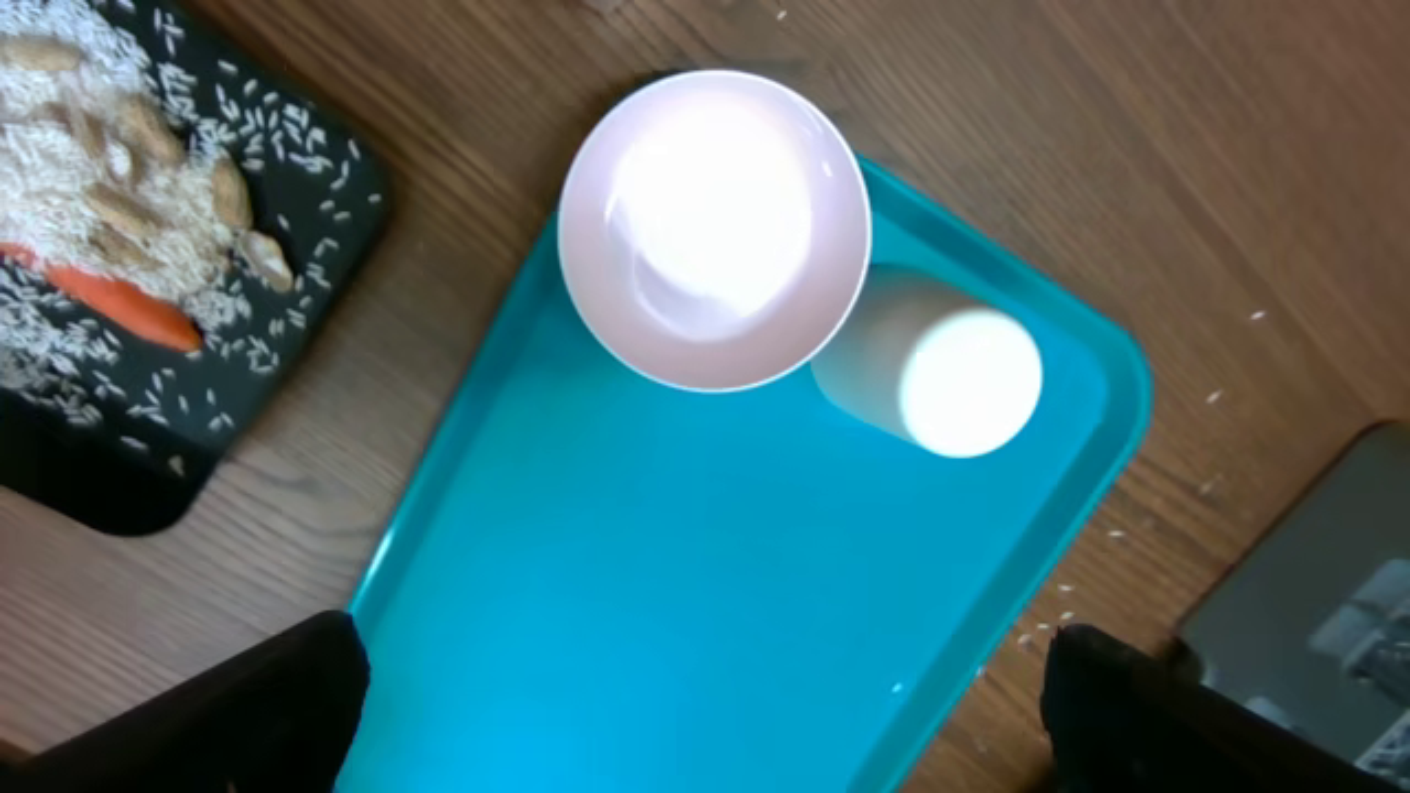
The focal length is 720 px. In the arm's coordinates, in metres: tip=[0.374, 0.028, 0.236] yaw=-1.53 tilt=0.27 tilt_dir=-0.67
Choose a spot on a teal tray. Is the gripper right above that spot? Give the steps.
Teal tray: at (697, 591)
Going straight down, the gripper lands at: (619, 361)
Gap right in the image ≈ 0.039 m
Gap up in the image ≈ -0.132 m
Image right, in the arm's axes = (cos(yaw), sin(yaw)) = (cos(-1.53), sin(-1.53)) = (0.041, -0.999)
Image up, in the arm's axes = (-sin(yaw), cos(yaw)) = (0.999, 0.041)
Move = gap right × image right + gap up × image up = 0.039 × (0.041, -0.999) + (-0.132) × (0.999, 0.041) = (-0.130, -0.044) m
Goal = tip + move = (0.374, 0.028) + (-0.130, -0.044) = (0.244, -0.016) m
Distance to move = √((-0.130)² + (-0.044)²) = 0.137 m
Lined up (within 0.02 m)? 0.137 ≥ 0.02, so no
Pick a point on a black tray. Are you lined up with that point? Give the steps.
Black tray: at (115, 483)
Going straight down, the gripper lands at: (619, 361)
Gap right in the image ≈ -0.214 m
Gap up in the image ≈ -0.057 m
Image right, in the arm's axes = (cos(yaw), sin(yaw)) = (cos(-1.53), sin(-1.53)) = (0.041, -0.999)
Image up, in the arm's axes = (-sin(yaw), cos(yaw)) = (0.999, 0.041)
Move = gap right × image right + gap up × image up = -0.214 × (0.041, -0.999) + (-0.057) × (0.999, 0.041) = (-0.066, 0.211) m
Goal = tip + move = (0.374, 0.028) + (-0.066, 0.211) = (0.308, 0.239) m
Distance to move = √((-0.066)² + 0.211²) = 0.221 m
Lined up (within 0.02 m)? 0.221 ≥ 0.02, so no
